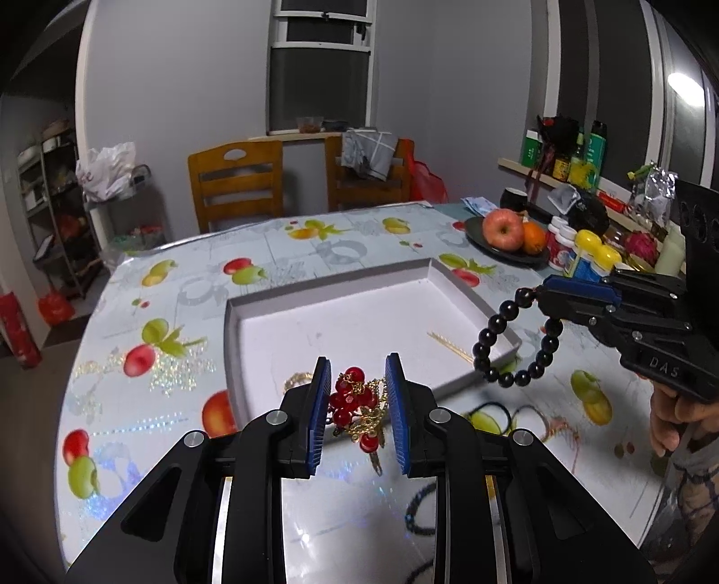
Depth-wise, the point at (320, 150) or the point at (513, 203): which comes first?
The point at (513, 203)
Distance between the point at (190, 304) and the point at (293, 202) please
~107.9 centimetres
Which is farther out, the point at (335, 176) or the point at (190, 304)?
The point at (335, 176)
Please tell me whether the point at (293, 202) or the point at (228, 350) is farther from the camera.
The point at (293, 202)
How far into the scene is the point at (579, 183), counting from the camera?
~67.8 centimetres
